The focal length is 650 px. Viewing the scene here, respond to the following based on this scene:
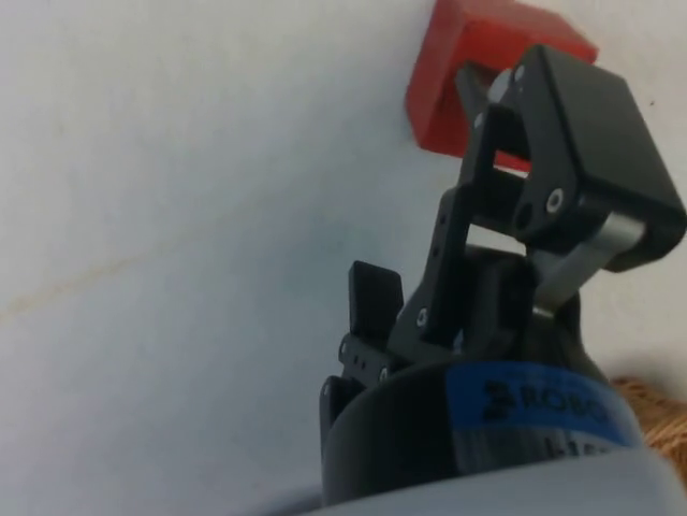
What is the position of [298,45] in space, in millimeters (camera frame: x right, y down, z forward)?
(-19, -91, 266)

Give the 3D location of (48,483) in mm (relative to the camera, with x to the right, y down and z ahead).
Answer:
(-187, 135, 416)

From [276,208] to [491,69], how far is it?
0.126m

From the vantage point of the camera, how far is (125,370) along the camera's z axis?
363 millimetres

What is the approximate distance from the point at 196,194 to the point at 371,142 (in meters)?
0.084

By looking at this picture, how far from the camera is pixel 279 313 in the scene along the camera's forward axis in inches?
13.55

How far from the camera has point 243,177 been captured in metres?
0.298

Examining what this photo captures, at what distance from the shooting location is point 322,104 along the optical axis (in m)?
0.280

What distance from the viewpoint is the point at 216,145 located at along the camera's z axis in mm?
289

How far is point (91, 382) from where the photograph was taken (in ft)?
1.206

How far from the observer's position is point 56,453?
39.9 centimetres

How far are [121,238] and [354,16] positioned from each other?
0.492ft

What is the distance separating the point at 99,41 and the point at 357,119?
4.28 inches

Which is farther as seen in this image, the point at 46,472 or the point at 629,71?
the point at 46,472

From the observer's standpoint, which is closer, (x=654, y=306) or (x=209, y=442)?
(x=654, y=306)

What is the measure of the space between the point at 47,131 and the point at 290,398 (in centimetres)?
19.1

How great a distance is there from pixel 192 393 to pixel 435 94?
229mm

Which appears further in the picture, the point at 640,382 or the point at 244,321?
the point at 640,382

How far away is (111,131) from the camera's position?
0.931ft

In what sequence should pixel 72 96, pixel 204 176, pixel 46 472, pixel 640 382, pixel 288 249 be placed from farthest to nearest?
pixel 46 472 → pixel 640 382 → pixel 288 249 → pixel 204 176 → pixel 72 96

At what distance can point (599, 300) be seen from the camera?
34.7 centimetres

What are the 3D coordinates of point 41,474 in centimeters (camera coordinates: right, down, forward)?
(-19.0, 12.8, 41.1)

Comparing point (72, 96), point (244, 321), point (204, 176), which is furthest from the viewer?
point (244, 321)
